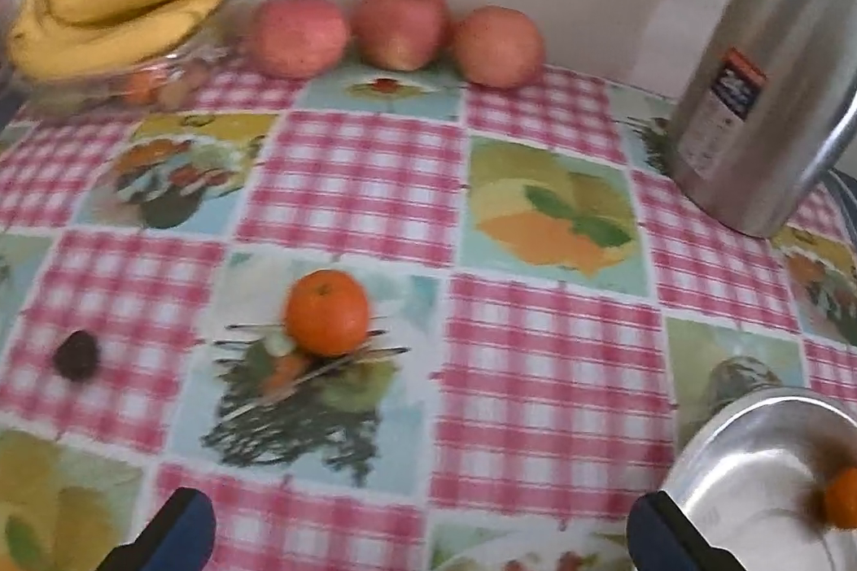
Query: In which direction, left or right, would the big metal bowl @ column 749, row 476 travel across the frame if it were brought toward the middle?
Result: left
Query: Suppose a robot must pull the big metal bowl @ column 749, row 476, not push it, so it lines up with the image centre. Which side of the big metal bowl @ column 749, row 476 should the gripper hold, left or right?
Result: left
